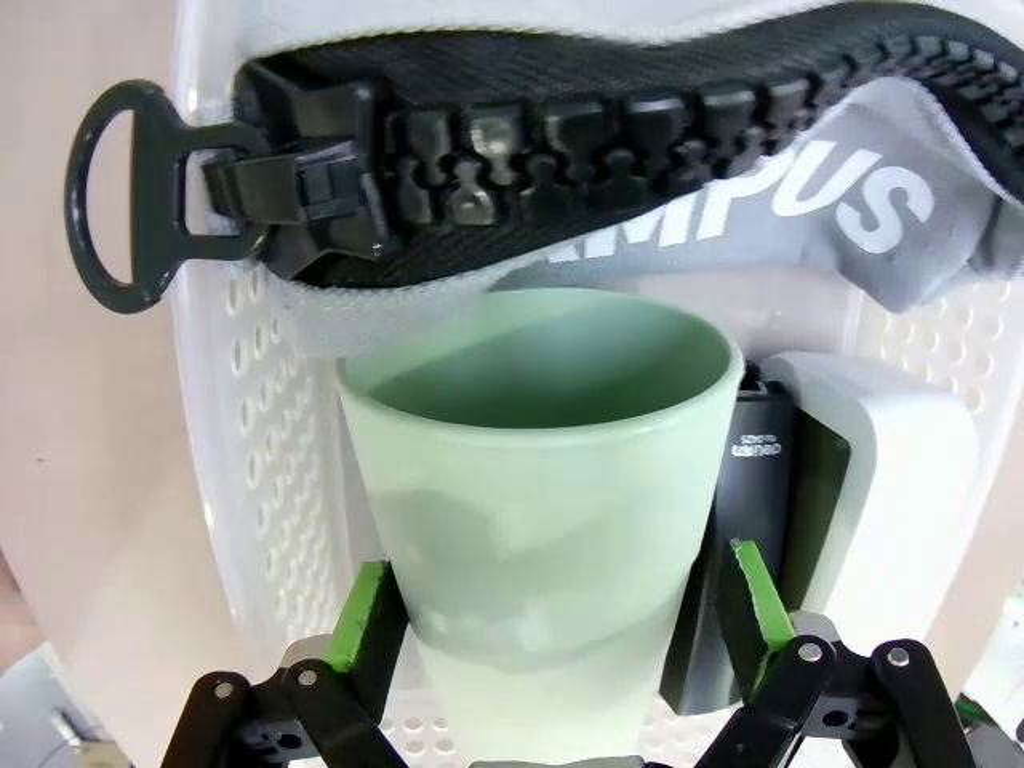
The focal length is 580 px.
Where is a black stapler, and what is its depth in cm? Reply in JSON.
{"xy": [768, 482], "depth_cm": 16.1}
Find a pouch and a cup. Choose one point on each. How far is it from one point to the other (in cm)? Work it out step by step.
Pouch: pixel (834, 200), depth ≈ 14.1 cm
Cup: pixel (546, 482), depth ≈ 8.7 cm
Offset across the image ≈ 11.0 cm
Depth offset = 14.1 - 8.7 = 5.4 cm
Distance = sqrt(offset across the image^2 + depth offset^2) = sqrt(11.0^2 + 5.4^2) = 12.3 cm
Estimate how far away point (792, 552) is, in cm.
16.7
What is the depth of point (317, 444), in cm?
16.4
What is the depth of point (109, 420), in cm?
16.4
